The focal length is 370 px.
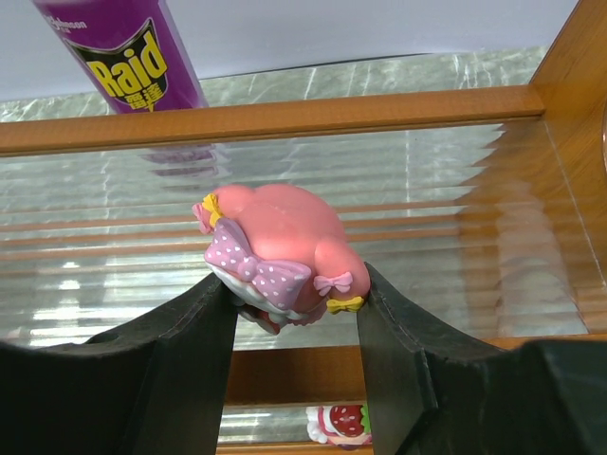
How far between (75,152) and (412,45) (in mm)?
379

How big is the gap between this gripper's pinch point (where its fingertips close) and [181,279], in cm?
20.5

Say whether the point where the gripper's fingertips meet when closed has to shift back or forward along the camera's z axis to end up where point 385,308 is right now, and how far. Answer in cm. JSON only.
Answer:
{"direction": "back", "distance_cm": 5.4}

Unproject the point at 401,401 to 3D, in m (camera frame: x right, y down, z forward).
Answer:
(0.016, 0.032, 0.067)

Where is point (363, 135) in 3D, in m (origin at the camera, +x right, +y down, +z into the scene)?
(0.027, -0.047, 0.193)

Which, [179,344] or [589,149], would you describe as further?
[589,149]

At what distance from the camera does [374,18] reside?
0.40 metres

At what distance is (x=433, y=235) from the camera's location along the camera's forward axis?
1.070ft

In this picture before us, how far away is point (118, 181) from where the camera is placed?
0.37 m

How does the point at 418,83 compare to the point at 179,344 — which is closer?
the point at 179,344

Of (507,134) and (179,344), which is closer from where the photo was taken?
(179,344)

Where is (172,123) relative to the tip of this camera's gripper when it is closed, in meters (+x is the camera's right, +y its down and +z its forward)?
(-0.067, -0.071, 0.043)

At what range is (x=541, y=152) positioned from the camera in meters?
0.18

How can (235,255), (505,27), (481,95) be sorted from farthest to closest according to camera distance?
(505,27) > (481,95) > (235,255)

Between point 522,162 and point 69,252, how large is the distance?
1.206ft

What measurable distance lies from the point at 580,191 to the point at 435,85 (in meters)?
0.28

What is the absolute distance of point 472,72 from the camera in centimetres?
40.9

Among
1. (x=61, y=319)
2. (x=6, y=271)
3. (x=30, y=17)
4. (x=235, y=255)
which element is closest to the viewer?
(x=235, y=255)

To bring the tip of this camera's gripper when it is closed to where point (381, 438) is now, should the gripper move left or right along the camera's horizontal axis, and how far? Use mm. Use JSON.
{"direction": "right", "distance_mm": 22}

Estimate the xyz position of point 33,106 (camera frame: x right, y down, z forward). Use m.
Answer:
(-0.320, -0.137, 0.424)

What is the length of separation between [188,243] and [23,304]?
5.90 inches

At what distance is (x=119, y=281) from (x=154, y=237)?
0.155ft

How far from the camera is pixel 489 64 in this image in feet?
1.35

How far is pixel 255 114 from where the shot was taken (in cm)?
19.2

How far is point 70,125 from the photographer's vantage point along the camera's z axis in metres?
0.20

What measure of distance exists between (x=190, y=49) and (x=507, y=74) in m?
0.35

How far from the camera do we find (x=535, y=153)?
18.8cm
